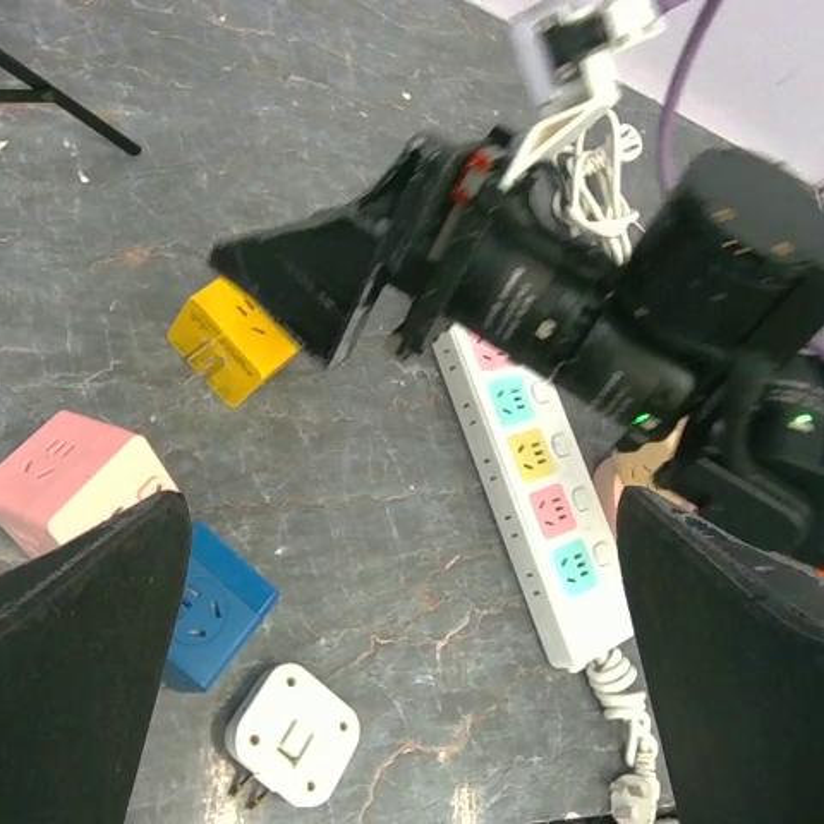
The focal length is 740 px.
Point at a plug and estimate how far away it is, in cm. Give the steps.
Location: (294, 730)
Edge pixels: (238, 709), (336, 783)
Size in the image = √((336 - 238)² + (783 - 709)²) = 123 px
Actual size ≈ 6.8 cm
Distance from the camera = focal length × actual size / size in the image = 740 × 6.8 / 123 = 40.9 cm
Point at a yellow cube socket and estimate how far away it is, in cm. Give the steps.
Location: (229, 339)
Edge pixels: (188, 300), (267, 379)
Size in the image = √((267 - 188)² + (379 - 300)²) = 112 px
Actual size ≈ 6.0 cm
Distance from the camera = focal length × actual size / size in the image = 740 × 6.0 / 112 = 39.6 cm
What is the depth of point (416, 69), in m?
0.637
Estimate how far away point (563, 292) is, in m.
0.300
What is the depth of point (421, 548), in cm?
49.1
